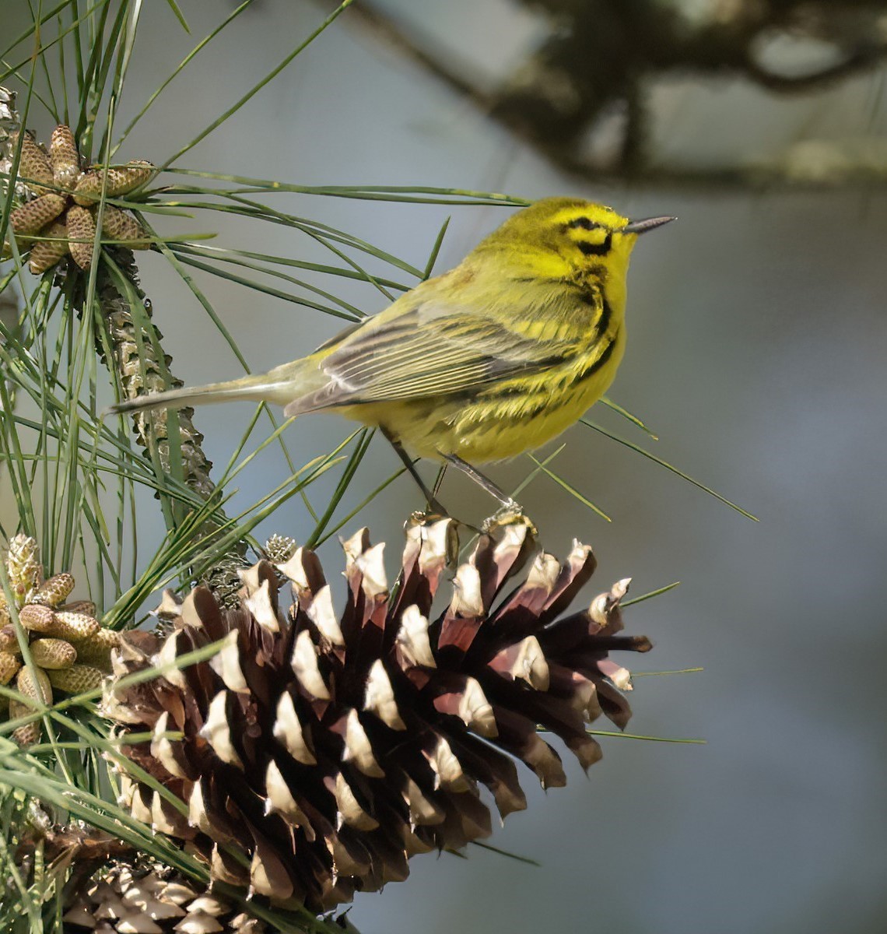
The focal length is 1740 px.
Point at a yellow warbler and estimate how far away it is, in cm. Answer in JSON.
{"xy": [475, 342], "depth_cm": 34.8}
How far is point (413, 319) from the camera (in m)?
0.344
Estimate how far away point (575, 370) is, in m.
0.339
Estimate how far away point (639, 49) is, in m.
0.458
